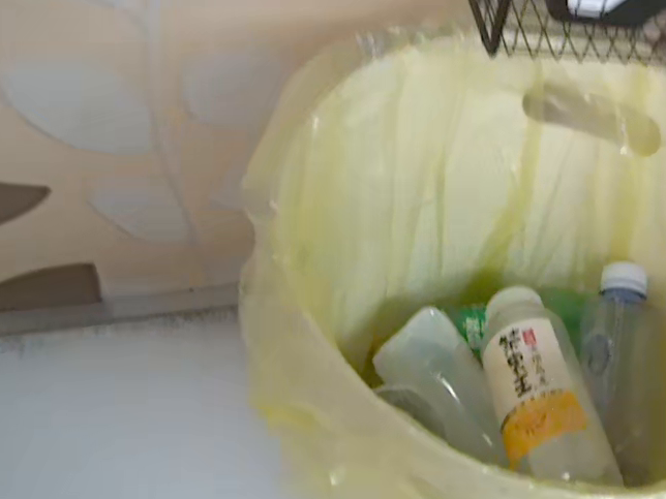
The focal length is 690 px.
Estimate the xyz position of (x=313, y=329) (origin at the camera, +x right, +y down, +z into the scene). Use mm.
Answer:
(-4, 27, 262)

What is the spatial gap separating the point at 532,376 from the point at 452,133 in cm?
14.4

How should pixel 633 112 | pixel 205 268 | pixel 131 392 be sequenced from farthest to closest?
pixel 205 268
pixel 131 392
pixel 633 112

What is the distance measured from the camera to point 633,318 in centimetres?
42.8

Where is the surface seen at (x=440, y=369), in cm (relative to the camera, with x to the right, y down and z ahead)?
(6.7, 7.0, 43.2)

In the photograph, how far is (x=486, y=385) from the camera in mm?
425

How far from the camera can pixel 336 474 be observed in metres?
0.278

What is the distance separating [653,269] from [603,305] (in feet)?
0.135

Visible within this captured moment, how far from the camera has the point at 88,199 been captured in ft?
1.963

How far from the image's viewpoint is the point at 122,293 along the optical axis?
670 mm

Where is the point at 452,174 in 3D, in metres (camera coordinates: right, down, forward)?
(0.076, -0.044, 0.442)

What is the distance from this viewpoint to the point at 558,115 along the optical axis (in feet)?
1.361

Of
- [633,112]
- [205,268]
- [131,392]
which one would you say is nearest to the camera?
[633,112]

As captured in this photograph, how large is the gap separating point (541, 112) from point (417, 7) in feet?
0.425

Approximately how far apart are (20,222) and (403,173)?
0.315 metres

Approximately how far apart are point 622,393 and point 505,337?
0.311 feet

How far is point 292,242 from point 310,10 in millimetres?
242

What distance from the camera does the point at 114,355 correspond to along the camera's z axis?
2.034 ft

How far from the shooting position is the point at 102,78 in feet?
1.719

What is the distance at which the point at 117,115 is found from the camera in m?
0.546

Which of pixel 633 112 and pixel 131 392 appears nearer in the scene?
pixel 633 112
